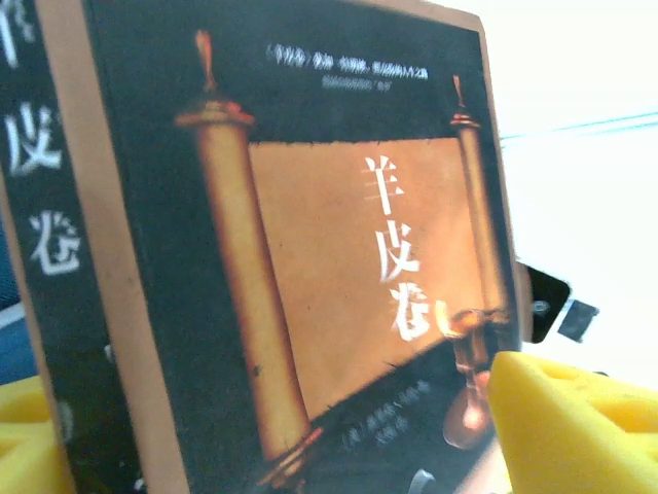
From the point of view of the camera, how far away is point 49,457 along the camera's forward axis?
5.7 cm

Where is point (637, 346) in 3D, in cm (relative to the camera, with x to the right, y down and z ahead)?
(45.7, 14.9, 58.6)

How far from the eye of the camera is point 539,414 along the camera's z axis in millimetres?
75

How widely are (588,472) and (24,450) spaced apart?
0.084m

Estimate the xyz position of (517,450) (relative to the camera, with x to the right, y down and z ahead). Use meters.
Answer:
(0.040, 0.043, 0.084)

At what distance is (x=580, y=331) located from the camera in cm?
23.2

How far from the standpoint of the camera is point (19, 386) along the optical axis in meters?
0.073

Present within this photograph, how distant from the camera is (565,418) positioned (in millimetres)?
67

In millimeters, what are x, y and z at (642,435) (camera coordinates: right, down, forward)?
(49, 30, 63)

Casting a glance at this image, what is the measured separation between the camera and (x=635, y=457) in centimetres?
5.5

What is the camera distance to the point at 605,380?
0.250ft

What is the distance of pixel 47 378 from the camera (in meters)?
0.061

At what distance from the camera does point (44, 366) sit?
0.200 ft

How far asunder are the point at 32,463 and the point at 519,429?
0.280 feet
